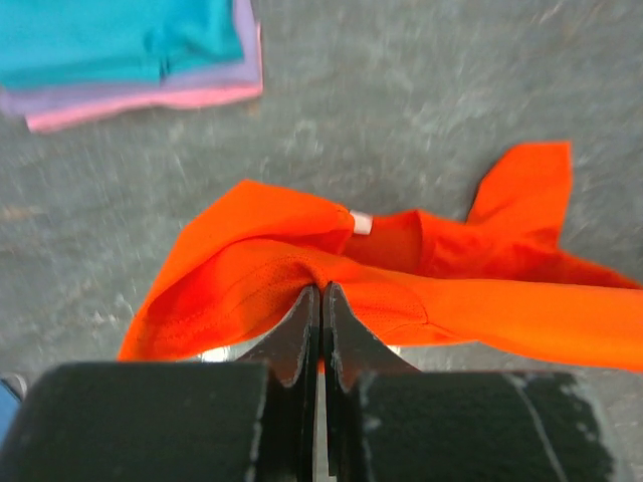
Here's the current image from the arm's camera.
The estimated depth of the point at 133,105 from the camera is 0.367 meters.
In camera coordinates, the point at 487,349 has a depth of 0.406 meters.
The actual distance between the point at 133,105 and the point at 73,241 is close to 0.139 meters.
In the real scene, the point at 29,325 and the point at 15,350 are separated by 0.024 meters, point to point.
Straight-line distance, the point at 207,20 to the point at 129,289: 0.253 meters.
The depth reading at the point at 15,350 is 0.349 meters.
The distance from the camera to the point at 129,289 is 0.367 meters.
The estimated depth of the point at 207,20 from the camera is 0.340 meters.
